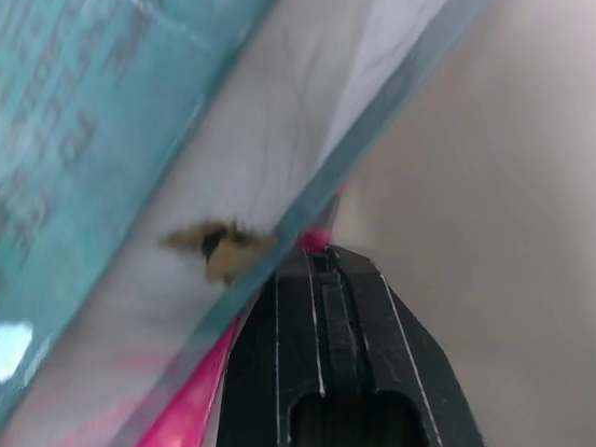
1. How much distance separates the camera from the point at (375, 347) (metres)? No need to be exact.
0.06
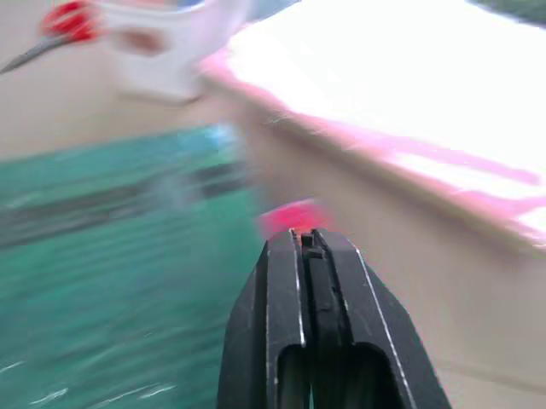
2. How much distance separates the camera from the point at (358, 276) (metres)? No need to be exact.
0.07
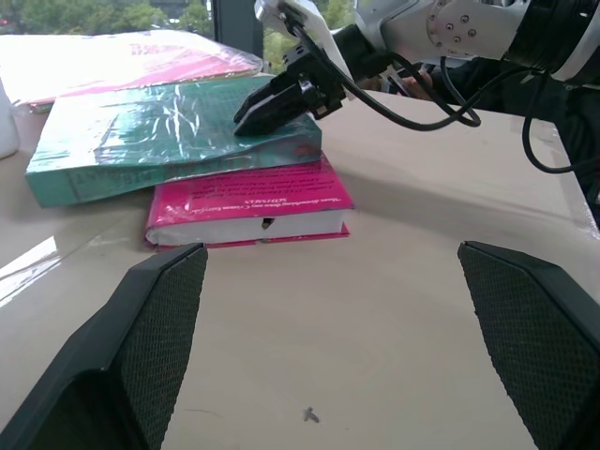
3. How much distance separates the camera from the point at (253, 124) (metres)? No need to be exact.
0.32
